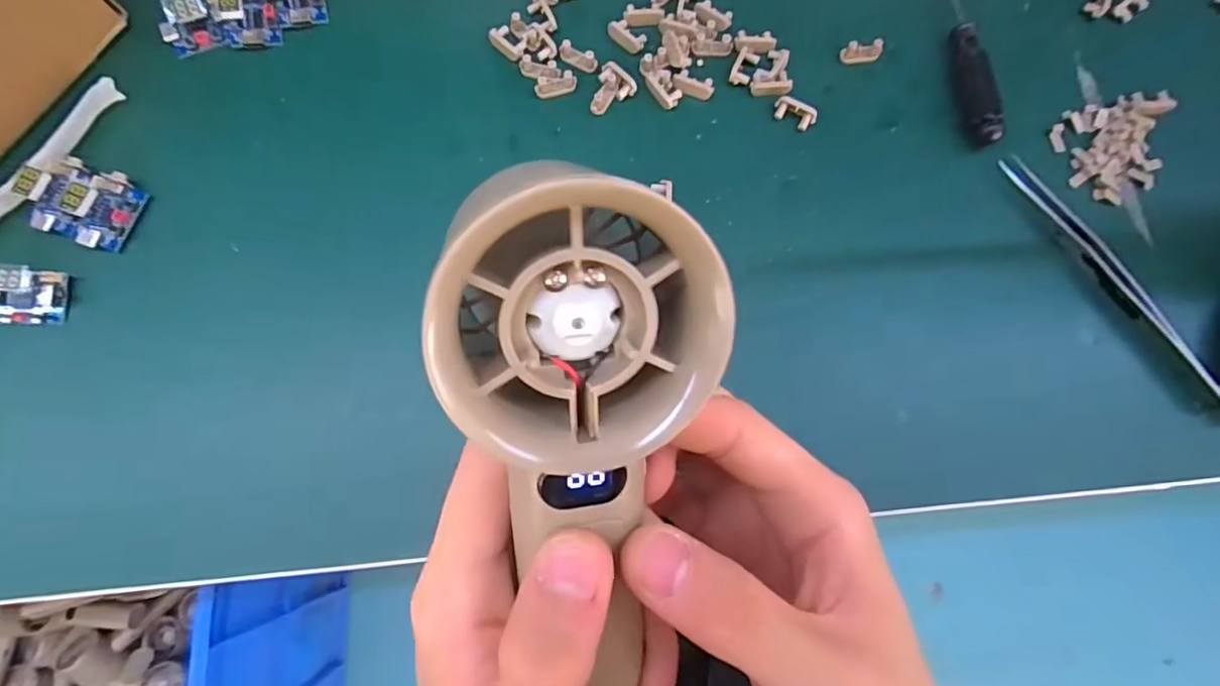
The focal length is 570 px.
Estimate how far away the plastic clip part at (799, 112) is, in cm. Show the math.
Opposite edges: (774, 103), (815, 122)
Real span ≈ 2.1 cm
Span in the image = sqrt((815 - 774)^2 + (122 - 103)^2) = 45 px
Distance = focal length * real span / span in the image = 570 * 2.1 / 45 = 26.6 cm
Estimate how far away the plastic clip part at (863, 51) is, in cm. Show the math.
Opposite edges: (839, 54), (883, 50)
Real span ≈ 2.1 cm
Span in the image = sqrt((883 - 839)^2 + (54 - 50)^2) = 44 px
Distance = focal length * real span / span in the image = 570 * 2.1 / 44 = 27.2 cm
